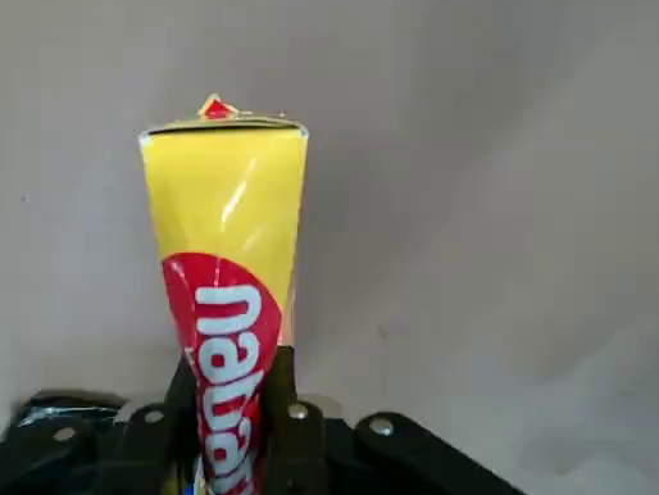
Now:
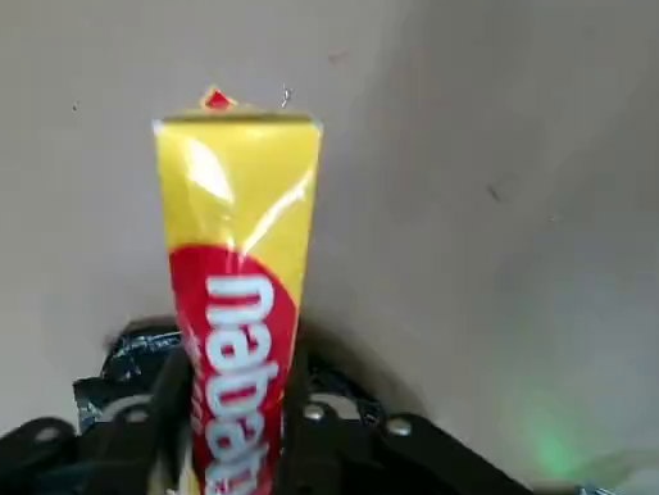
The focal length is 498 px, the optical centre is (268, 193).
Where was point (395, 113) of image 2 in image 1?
[309, 258]
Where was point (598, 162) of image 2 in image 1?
[464, 323]
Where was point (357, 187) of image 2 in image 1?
hidden
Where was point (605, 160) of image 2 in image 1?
[470, 323]
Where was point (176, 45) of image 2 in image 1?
[128, 168]
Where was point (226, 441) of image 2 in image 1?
moved
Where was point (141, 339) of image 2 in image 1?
[46, 410]
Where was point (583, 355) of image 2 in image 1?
hidden
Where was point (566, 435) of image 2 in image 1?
out of view
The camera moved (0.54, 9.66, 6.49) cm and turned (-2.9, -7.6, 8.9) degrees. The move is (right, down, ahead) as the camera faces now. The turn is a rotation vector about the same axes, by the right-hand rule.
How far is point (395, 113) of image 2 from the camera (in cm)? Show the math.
In image 1: (309, 258)
Lens distortion: small
With the camera's turn undone = (309, 258) rotated by (2.9, 7.6, -8.9) degrees = (384, 221)
Parallax in y = 221 - 113 = 108 px
Pixels from centre = 221 - 193 = 28 px
Depth = (focal length · move down - pixels from centre · move ahead) / parallax = (498 · 9.66 - 28 · 6.49) / 108 = (4810.68 - 181.72) / 108 = 4628.96 / 108 = 42.9 cm
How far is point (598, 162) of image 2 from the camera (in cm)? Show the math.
In image 1: (464, 323)
Lens distortion: small
With the camera's turn undone = (464, 323) rotated by (2.9, 7.6, -8.9) degrees = (559, 265)
Parallax in y = 265 - 162 = 103 px
Pixels from centre = 265 - 193 = 72 px
Depth = (focal length · move down - pixels from centre · move ahead) / parallax = (498 · 9.66 - 72 · 6.49) / 103 = (4810.68 - 467.28) / 103 = 4343.4 / 103 = 42.2 cm
